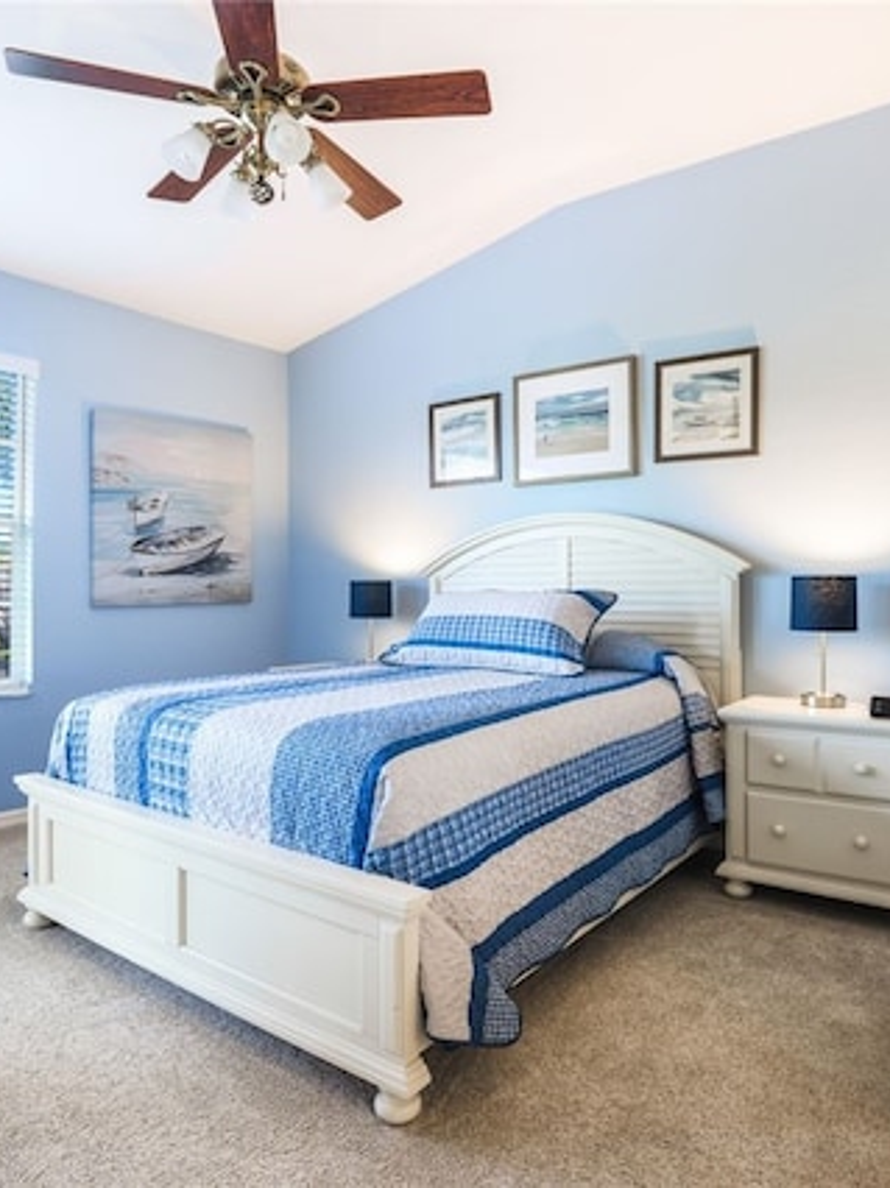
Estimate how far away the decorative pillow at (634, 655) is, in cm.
331.6
